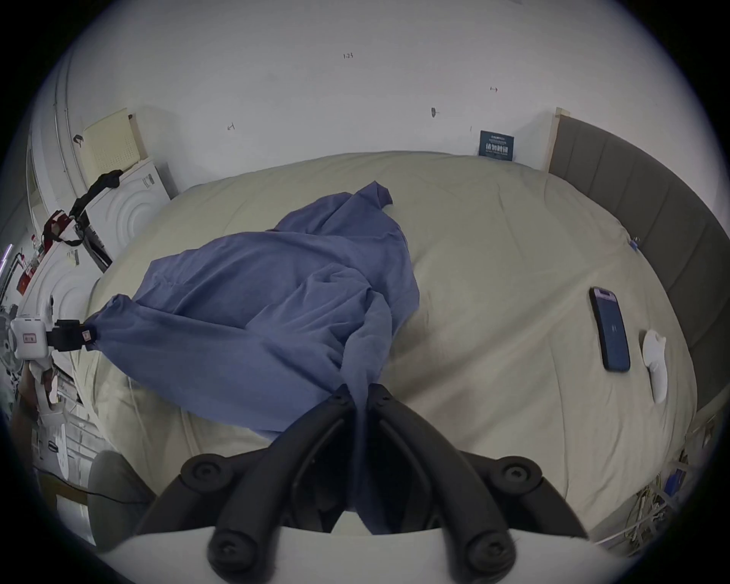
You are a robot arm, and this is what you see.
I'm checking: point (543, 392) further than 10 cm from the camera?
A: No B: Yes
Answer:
B
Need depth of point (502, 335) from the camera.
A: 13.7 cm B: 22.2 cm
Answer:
B
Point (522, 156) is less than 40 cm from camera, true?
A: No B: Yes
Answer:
A
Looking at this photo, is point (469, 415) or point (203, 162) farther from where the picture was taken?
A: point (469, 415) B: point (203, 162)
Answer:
B
